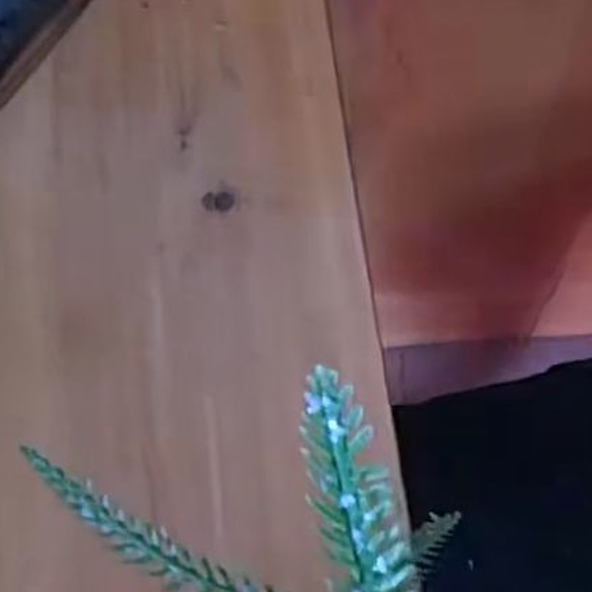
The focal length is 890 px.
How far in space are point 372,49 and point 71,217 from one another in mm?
367

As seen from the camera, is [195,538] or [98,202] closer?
[195,538]

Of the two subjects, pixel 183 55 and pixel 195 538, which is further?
pixel 183 55

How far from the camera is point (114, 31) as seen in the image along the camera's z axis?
11.76 inches

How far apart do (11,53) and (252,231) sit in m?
0.10

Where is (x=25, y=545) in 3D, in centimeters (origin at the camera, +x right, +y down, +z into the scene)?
(-6.9, 6.4, 22.6)

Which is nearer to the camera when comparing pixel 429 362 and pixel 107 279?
pixel 107 279

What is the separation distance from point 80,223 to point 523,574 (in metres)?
0.24

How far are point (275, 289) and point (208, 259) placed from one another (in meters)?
0.02

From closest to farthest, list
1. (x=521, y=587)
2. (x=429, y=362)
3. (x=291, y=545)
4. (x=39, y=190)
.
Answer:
(x=291, y=545), (x=39, y=190), (x=521, y=587), (x=429, y=362)

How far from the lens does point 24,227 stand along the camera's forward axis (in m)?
0.27

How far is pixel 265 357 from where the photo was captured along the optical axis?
24.9 centimetres

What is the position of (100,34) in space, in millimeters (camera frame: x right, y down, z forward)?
(-65, -87, 297)

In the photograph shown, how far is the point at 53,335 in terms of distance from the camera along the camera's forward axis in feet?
0.84

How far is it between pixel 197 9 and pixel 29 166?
0.08m

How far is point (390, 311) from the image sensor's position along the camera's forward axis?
915 millimetres

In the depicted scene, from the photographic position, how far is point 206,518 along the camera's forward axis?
22.4 cm

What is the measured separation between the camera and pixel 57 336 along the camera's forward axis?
255 millimetres

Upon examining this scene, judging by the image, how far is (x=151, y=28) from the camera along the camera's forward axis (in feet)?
0.98

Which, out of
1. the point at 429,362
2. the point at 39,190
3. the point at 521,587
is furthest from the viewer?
the point at 429,362

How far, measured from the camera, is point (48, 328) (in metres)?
0.26

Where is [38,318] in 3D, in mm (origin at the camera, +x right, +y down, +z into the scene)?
(-75, 7, 258)

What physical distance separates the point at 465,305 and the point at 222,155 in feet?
2.23
